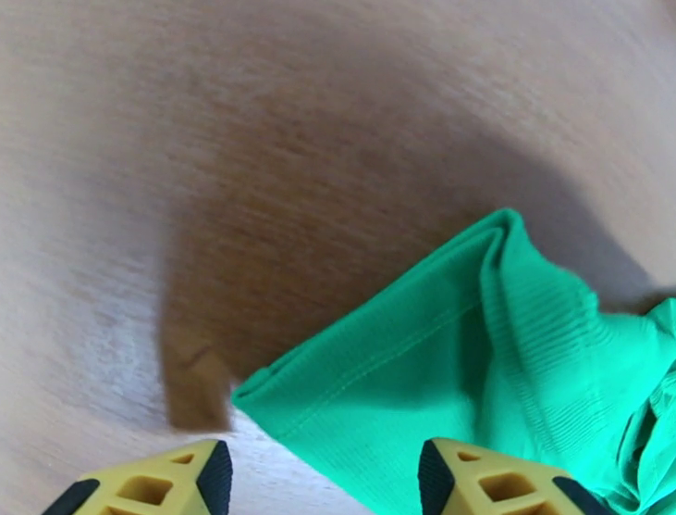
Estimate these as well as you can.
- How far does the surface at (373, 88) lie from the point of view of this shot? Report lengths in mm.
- 83 mm.
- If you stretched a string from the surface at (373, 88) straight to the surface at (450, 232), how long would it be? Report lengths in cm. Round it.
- 4 cm.
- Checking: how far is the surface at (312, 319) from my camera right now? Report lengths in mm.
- 94 mm.
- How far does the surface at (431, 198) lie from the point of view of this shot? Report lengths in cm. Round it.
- 9 cm.
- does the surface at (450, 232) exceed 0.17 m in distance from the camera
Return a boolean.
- False
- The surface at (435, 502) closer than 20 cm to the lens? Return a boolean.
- True
